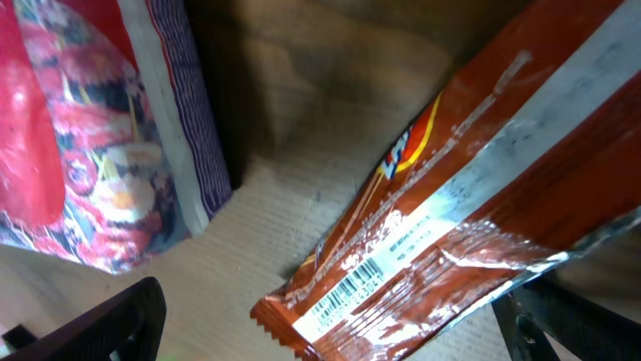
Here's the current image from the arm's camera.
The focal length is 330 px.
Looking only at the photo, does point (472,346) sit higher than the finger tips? no
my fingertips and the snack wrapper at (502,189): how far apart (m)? 0.058 meters
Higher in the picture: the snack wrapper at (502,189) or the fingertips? the snack wrapper at (502,189)
